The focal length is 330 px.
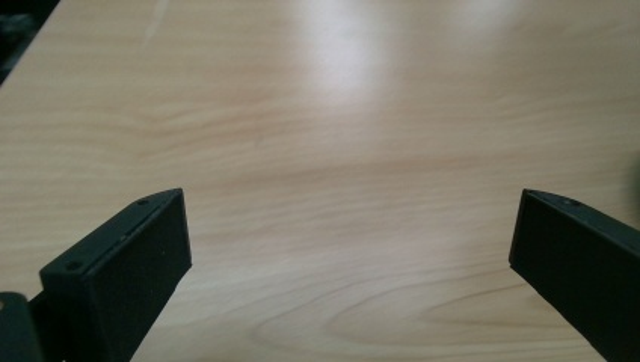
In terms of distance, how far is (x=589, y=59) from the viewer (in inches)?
10.22

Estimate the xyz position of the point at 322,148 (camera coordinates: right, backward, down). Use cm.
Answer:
(0.1, -18.6, -1.9)

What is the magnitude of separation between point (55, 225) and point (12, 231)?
0.055 feet

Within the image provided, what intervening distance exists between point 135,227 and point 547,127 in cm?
23.6

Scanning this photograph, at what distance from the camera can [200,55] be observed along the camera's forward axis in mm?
228

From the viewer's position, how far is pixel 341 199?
6.59 inches

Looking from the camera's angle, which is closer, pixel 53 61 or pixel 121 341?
pixel 121 341

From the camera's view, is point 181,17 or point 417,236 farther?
point 181,17

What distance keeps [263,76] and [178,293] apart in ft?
0.475

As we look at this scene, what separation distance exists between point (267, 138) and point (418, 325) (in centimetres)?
12.2

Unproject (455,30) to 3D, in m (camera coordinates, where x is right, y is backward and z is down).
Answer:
(0.111, -0.268, -0.124)

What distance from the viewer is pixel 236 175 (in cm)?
17.2

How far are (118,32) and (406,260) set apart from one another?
253 mm

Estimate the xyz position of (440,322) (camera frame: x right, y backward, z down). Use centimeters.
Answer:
(5.0, -13.6, 5.9)

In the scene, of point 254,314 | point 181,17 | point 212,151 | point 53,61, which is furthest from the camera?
point 181,17

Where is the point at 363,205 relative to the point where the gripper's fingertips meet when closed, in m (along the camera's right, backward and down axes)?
(0.012, -0.053, 0.005)

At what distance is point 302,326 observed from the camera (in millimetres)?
132

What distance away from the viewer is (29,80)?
20.3 centimetres

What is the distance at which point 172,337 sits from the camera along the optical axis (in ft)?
0.418

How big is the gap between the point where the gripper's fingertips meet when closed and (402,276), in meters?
0.056

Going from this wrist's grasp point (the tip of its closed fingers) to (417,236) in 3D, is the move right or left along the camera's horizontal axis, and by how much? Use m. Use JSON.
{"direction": "right", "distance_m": 0.038}

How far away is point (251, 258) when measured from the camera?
14.7cm

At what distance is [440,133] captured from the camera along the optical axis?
0.198 metres

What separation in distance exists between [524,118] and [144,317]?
0.764ft

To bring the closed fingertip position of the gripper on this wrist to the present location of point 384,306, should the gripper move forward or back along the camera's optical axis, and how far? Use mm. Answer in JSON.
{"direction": "forward", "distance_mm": 25}

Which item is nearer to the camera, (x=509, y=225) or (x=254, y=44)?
(x=509, y=225)

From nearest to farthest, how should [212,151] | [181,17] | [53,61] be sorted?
[212,151] → [53,61] → [181,17]
